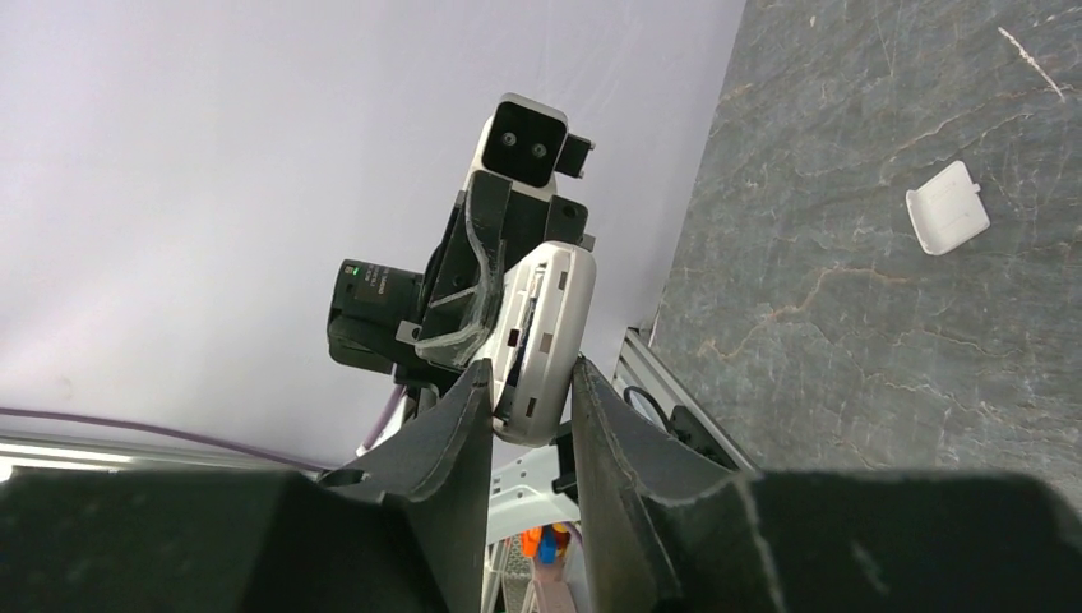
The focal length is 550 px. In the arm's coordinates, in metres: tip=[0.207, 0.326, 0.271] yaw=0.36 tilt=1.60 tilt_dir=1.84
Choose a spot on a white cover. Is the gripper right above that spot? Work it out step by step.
White cover: at (946, 208)
Going straight down, the gripper lands: right of the picture
Offset right in the picture ≈ -0.001 m
Offset up in the picture ≈ 0.179 m
Picture right, in the arm's axes = (cos(yaw), sin(yaw)) = (cos(0.36), sin(0.36)) = (0.936, 0.352)
Picture up, in the arm's axes = (-sin(yaw), cos(yaw)) = (-0.352, 0.936)
Move = offset right × picture right + offset up × picture up = -0.001 × (0.936, 0.352) + 0.179 × (-0.352, 0.936) = (-0.064, 0.167) m
Goal = tip + move = (0.207, 0.326) + (-0.064, 0.167) = (0.143, 0.493) m
Distance to move = √((-0.064)² + 0.167²) = 0.179 m
Lined up (within 0.02 m)? 0.179 ≥ 0.02, so no
